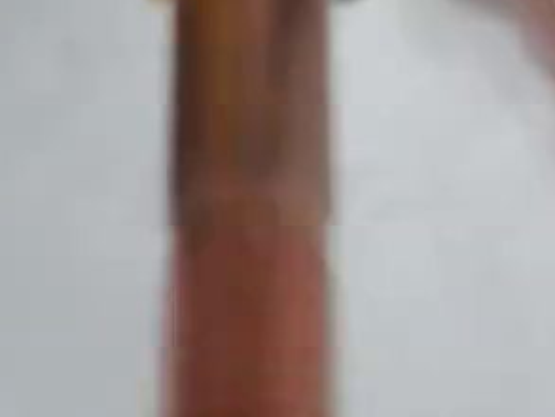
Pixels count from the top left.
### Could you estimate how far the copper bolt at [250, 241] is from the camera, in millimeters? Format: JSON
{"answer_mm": 79}

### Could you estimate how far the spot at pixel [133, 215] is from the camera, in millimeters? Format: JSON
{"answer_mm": 239}

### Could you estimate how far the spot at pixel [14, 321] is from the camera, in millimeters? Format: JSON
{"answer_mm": 256}

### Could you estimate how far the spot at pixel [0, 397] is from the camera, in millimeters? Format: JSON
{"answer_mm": 268}

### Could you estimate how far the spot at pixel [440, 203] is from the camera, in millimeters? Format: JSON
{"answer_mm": 232}

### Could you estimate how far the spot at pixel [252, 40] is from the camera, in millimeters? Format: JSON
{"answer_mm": 81}

